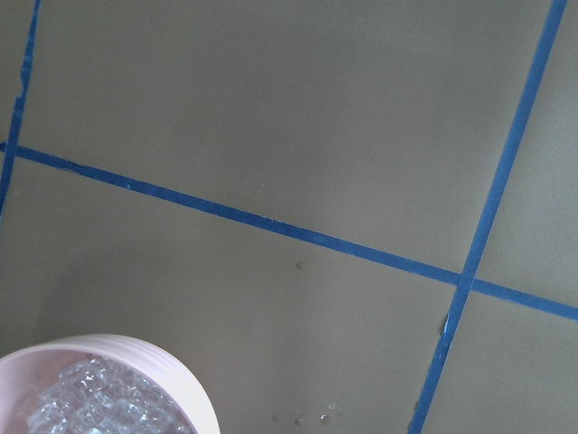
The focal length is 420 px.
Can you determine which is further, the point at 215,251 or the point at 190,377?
the point at 215,251

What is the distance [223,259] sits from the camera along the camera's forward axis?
13.91 inches

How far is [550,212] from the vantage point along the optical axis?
32.1 cm

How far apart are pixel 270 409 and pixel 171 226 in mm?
179

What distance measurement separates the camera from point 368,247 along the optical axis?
339mm

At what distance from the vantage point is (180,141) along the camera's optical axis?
348 mm

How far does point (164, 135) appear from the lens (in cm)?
34.9

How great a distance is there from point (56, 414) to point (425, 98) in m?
0.39

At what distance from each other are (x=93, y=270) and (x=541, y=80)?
0.40 metres

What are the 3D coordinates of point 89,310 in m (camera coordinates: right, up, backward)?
(-0.178, -0.084, -0.371)

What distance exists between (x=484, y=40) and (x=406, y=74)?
0.203ft

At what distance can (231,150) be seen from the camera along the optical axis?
1.130 feet

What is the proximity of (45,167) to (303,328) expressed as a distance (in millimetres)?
264

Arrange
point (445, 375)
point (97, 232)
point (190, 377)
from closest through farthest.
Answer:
point (190, 377) < point (445, 375) < point (97, 232)

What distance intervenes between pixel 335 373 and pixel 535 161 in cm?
23.2

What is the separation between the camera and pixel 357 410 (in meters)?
0.35

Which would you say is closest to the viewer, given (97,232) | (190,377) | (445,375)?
(190,377)

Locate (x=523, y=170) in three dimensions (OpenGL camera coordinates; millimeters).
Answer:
(179, 35, -320)

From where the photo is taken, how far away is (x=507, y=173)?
32.2 cm

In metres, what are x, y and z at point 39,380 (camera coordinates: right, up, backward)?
(-0.205, -0.135, -0.341)

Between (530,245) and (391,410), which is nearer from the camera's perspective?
(530,245)

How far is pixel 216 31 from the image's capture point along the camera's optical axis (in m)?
0.34

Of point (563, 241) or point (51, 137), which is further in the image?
point (51, 137)
